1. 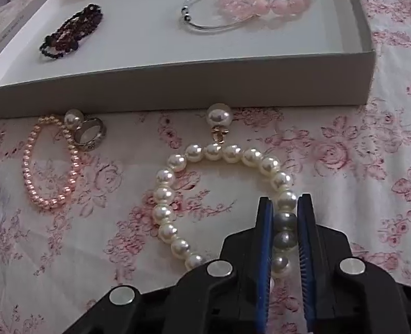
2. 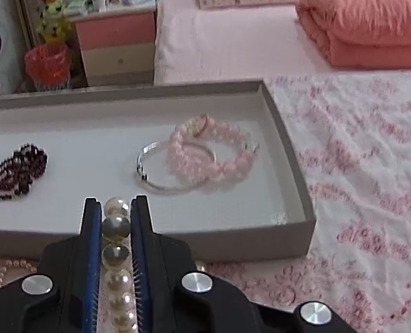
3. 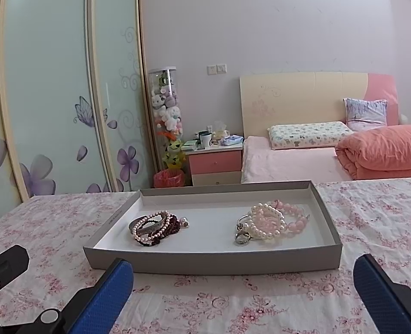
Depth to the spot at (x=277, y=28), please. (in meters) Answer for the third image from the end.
The camera is separated from the spot at (x=277, y=28) by 0.196 metres.
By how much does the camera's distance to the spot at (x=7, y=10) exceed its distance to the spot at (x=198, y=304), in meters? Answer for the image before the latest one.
The front-to-back separation from the spot at (x=198, y=304) back to the spot at (x=7, y=10) is 1.823 metres.
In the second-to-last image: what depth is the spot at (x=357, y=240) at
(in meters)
In camera coordinates, the spot at (x=357, y=240) has a depth of 0.261 metres.
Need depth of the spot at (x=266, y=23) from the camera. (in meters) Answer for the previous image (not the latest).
The camera sees the spot at (x=266, y=23) at a depth of 1.540 metres.
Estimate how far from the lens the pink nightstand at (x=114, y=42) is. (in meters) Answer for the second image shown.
The distance between the lens and the pink nightstand at (x=114, y=42) is 1.954 metres.
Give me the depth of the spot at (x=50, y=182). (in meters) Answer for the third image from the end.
The depth at the spot at (x=50, y=182) is 0.174 metres.
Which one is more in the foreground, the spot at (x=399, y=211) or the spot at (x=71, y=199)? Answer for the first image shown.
Of the two, the spot at (x=399, y=211) and the spot at (x=71, y=199), the one nearest the camera is the spot at (x=399, y=211).
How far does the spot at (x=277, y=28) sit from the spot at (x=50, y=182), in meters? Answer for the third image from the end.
Taking depth into account, the spot at (x=50, y=182) and the spot at (x=277, y=28) are 0.176 metres apart.
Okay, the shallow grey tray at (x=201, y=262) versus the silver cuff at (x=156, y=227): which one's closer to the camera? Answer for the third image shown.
In the comparison between the shallow grey tray at (x=201, y=262) and the silver cuff at (x=156, y=227), the closer to the camera is the shallow grey tray.
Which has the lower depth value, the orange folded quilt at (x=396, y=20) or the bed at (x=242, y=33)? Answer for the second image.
Between the orange folded quilt at (x=396, y=20) and the bed at (x=242, y=33), the one closer to the camera is the orange folded quilt.
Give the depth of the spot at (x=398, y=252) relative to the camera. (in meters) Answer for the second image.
The camera is separated from the spot at (x=398, y=252) by 0.248 metres.
